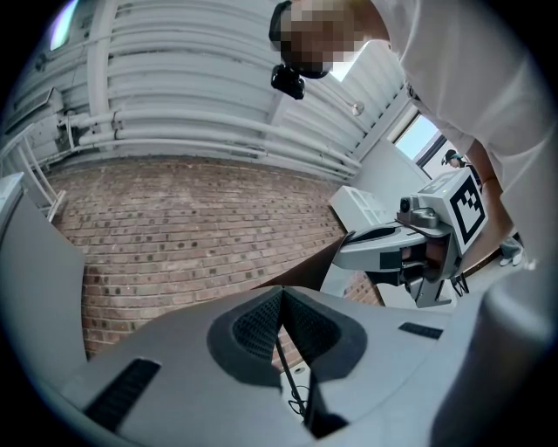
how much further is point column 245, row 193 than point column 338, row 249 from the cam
about 100.9 centimeters

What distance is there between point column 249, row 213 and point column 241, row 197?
about 17.8 centimeters

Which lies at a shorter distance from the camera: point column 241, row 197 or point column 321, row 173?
point column 241, row 197

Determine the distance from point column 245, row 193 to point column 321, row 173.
about 150.7 centimeters

